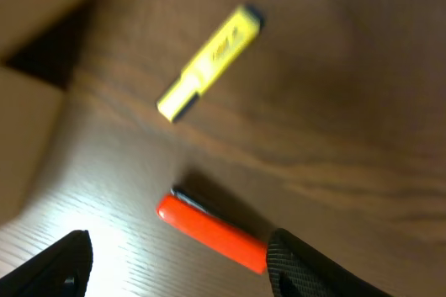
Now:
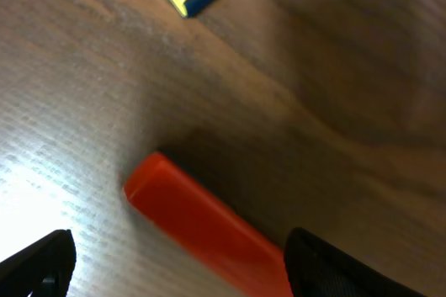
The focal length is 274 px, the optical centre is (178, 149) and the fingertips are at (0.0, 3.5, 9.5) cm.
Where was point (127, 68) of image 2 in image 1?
[149, 150]
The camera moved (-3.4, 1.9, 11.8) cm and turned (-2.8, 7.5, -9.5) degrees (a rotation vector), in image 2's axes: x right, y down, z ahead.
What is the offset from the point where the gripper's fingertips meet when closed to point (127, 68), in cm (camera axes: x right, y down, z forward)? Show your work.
Match in image 1: (149, 150)
Lens distortion: small
Without the rotation = (149, 150) rotated by (2.8, -7.5, 9.5) degrees = (113, 129)
Shift in y = 129 − 68 = 61 px
Pixels from centre = 129 − 149 = -20 px
Depth = (focal length × move down − pixels from centre × move ahead) / shift = (274 × 1.9 − (-20) × 11.8) / 61 = (520.6 − (-236)) / 61 = 756.6 / 61 = 12.4 cm
Right of the camera = (x − centre x) × depth / focal length = (127 − 178) × 12.4 / 274 = -2.3 cm
Down from the camera = (y − centre y) × depth / focal length = (68 − 149) × 12.4 / 274 = -3.7 cm
Offset = (right, down, depth) − fingertips = (-2.3, -3.7, 12.4) − (0.0, 3.5, 9.5) = (-2.3, -7.2, 2.9) cm
Between the fingers? no
